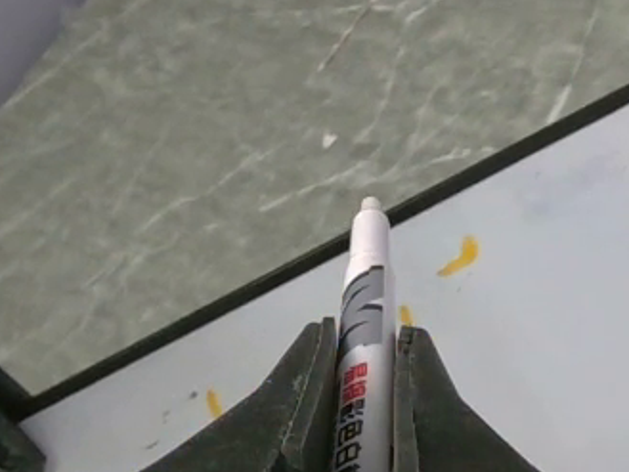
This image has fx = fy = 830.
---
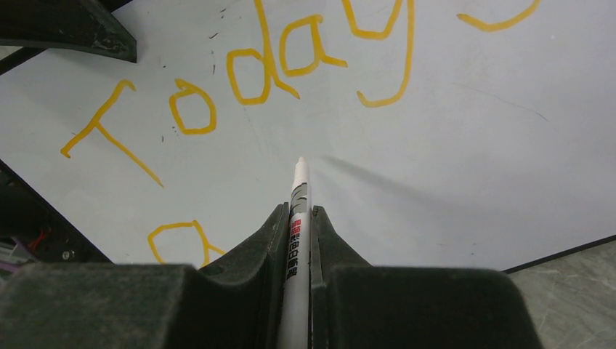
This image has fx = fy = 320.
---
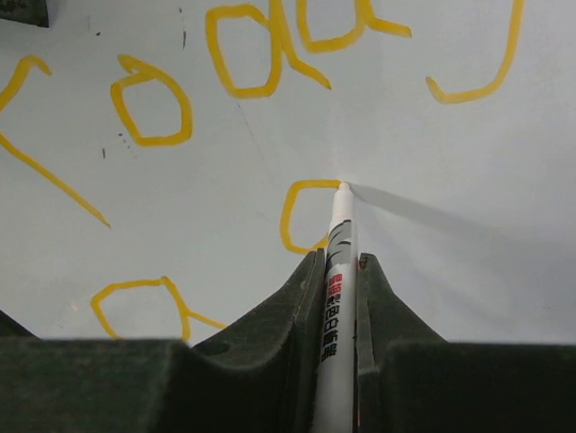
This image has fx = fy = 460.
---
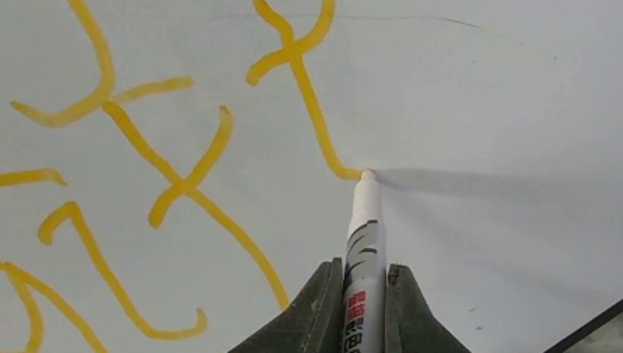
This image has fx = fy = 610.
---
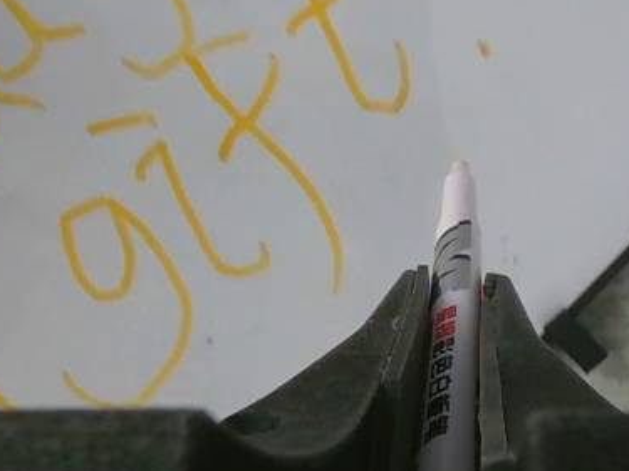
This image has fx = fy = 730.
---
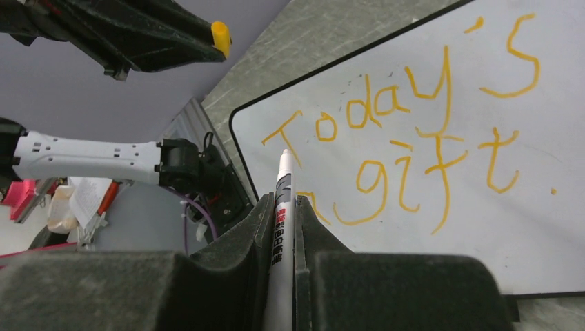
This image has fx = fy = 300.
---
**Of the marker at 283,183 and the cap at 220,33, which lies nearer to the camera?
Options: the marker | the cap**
the marker

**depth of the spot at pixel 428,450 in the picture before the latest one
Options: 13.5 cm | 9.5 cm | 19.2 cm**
9.5 cm

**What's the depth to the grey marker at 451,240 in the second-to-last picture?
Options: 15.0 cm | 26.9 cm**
15.0 cm

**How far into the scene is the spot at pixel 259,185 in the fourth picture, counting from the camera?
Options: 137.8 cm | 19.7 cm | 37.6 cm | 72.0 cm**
19.7 cm

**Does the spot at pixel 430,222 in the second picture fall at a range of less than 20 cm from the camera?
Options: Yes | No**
No

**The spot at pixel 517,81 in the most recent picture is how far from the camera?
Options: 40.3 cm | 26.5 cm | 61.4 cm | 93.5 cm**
26.5 cm

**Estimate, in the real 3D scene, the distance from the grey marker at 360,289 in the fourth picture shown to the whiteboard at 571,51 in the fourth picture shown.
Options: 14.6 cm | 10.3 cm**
10.3 cm

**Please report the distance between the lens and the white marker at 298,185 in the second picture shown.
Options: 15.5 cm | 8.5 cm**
15.5 cm

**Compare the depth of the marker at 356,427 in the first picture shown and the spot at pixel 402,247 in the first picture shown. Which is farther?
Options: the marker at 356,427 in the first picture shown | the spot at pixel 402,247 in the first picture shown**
the spot at pixel 402,247 in the first picture shown

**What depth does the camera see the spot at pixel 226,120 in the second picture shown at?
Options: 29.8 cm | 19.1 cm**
19.1 cm

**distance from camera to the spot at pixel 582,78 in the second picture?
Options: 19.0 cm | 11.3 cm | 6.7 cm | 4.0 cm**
19.0 cm

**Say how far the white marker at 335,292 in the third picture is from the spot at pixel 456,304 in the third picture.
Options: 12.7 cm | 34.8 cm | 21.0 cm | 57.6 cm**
12.7 cm

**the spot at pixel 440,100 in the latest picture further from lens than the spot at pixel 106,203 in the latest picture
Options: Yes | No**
No

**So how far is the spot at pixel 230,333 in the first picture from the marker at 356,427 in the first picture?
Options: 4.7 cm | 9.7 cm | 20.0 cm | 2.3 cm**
20.0 cm

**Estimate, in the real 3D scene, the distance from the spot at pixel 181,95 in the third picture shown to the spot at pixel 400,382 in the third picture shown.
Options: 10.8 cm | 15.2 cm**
15.2 cm

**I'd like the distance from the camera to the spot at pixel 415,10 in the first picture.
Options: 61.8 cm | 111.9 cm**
61.8 cm

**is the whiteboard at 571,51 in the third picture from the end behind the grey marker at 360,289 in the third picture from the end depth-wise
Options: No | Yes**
Yes

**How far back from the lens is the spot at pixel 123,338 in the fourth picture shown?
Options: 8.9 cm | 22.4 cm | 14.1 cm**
22.4 cm

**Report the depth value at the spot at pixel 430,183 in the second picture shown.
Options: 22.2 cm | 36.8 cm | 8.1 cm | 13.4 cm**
22.2 cm

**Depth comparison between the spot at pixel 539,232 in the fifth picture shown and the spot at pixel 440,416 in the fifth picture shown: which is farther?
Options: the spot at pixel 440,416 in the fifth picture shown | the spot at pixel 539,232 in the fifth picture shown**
the spot at pixel 539,232 in the fifth picture shown

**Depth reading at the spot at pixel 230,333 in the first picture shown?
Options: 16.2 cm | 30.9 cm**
30.9 cm

